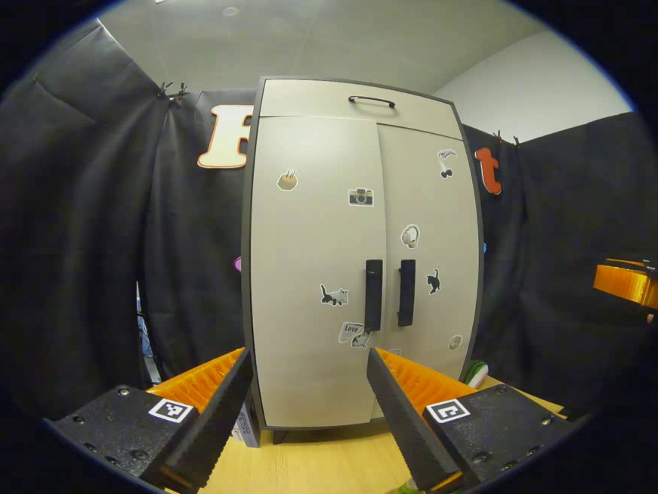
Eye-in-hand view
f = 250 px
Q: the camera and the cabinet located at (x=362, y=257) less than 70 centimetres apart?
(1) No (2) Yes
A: 2
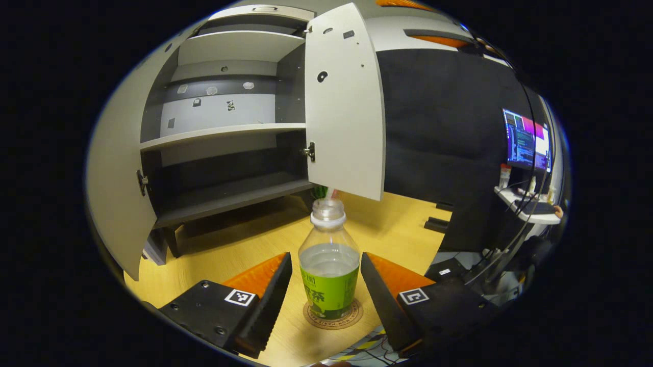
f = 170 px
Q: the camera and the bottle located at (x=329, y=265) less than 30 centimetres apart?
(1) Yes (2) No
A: 1
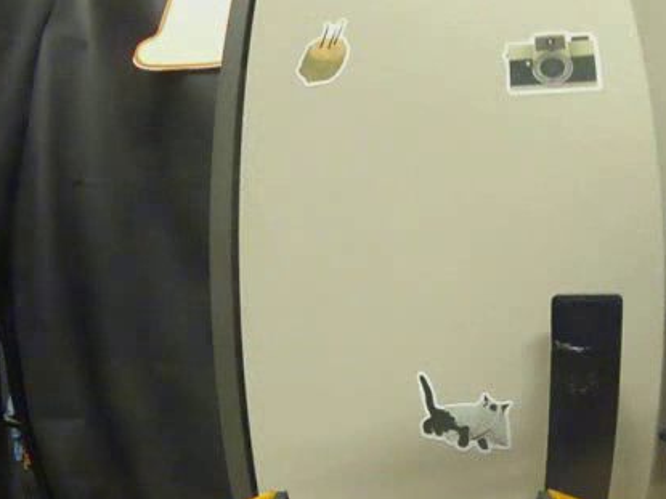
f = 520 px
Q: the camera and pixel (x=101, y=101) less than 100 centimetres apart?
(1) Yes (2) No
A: 1
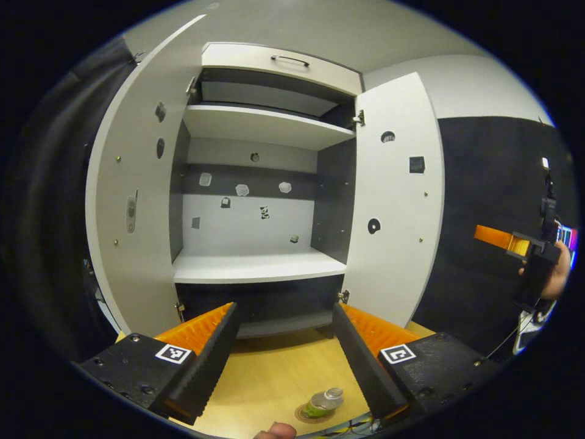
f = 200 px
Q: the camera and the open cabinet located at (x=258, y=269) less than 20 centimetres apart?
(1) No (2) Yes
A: 1
